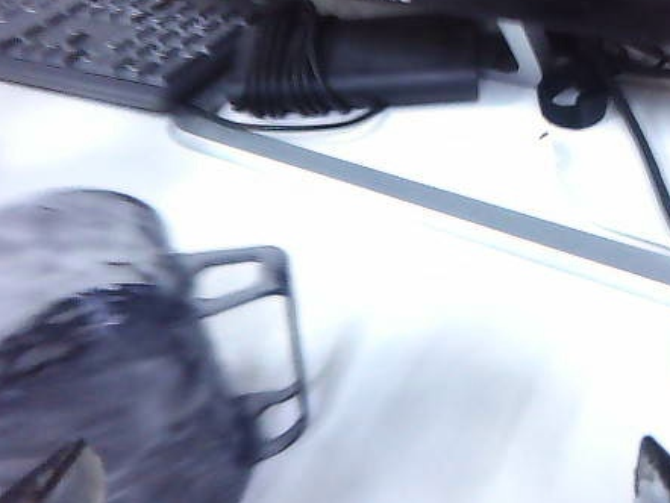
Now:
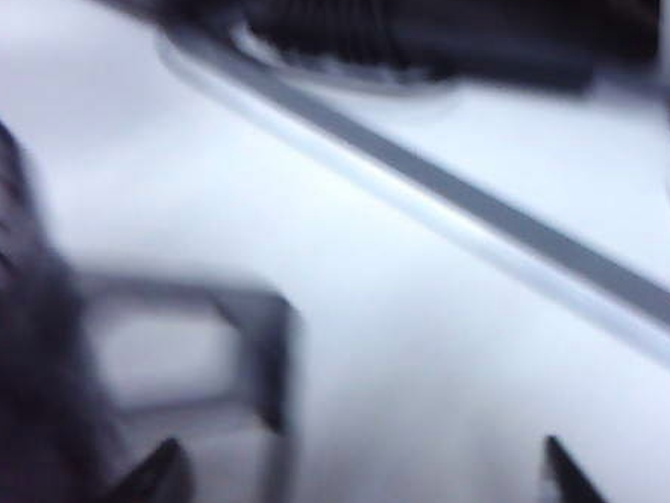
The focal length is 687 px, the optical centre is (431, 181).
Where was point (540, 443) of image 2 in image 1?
[458, 322]
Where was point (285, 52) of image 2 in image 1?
[262, 115]
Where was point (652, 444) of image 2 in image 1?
[526, 309]
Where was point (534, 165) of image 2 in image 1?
[445, 156]
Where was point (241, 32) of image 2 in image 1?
[227, 108]
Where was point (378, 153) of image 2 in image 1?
[336, 171]
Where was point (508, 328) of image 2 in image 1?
[435, 263]
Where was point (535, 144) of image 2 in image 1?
[445, 141]
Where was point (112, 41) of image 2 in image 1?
[134, 133]
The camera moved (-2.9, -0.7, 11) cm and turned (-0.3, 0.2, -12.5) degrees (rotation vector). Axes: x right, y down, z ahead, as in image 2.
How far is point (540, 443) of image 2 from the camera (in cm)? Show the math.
In image 1: (458, 322)
Lens distortion: small
With the camera's turn undone = (458, 322) rotated by (0.3, -0.2, 12.5) degrees = (425, 321)
Parallax in y = 321 - 443 = -122 px
Pixels from centre = 321 - 181 = 140 px
Depth = (focal length * move down - pixels from centre * move ahead) / parallax = (687 * (-0.7) - 140 * 11) / (-122) = (-480.9 - 1540) / (-122) = -2020.9 / (-122) = 16.6 cm
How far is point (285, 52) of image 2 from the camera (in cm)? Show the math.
In image 1: (262, 115)
Lens distortion: small
With the camera's turn undone = (262, 115) rotated by (0.3, -0.2, 12.5) degrees = (278, 76)
Parallax in y = 76 - 52 = 24 px
Pixels from centre = 76 - 181 = -105 px
Depth = (focal length * move down - pixels from centre * move ahead) / parallax = (687 * (-0.7) - (-105) * 11) / 24 = (-480.9 - (-1155)) / 24 = 674.1 / 24 = 28.1 cm
